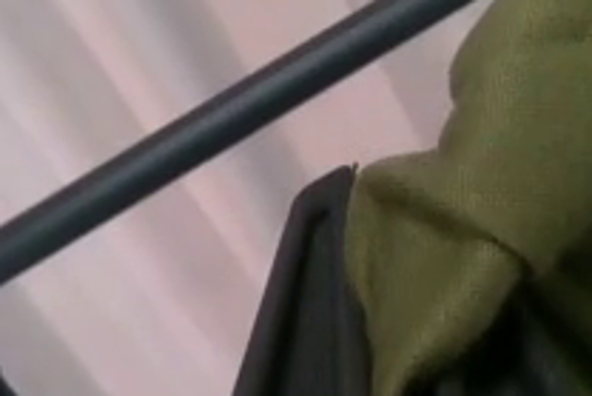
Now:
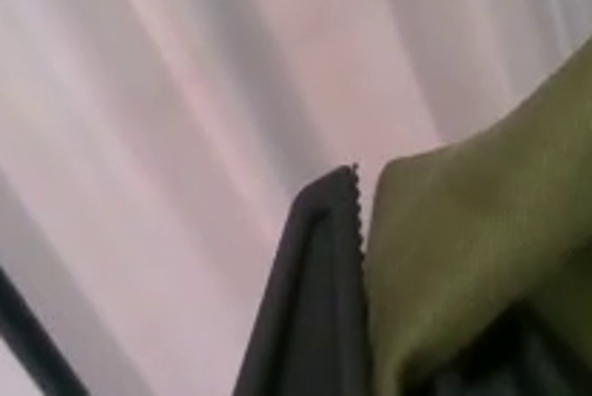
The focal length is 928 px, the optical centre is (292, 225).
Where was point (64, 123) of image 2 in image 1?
[137, 312]
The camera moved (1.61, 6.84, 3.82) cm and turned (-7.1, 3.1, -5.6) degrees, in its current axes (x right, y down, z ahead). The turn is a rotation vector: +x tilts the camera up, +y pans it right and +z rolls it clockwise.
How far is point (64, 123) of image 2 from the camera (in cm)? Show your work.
Match in image 1: (137, 312)
Lens distortion: small
Without the rotation = (137, 312) rotated by (7.1, -3.1, 5.6) degrees = (83, 179)
Disparity in y = 179 - 123 = 56 px
Pixels from centre = 179 - 225 = -46 px
Depth = (focal length · move down - pixels from centre · move ahead) / disparity = (928 · 6.84 - (-46) · 3.82) / 56 = (6347.52 - (-175.72)) / 56 = 6523.24 / 56 = 116.5 cm
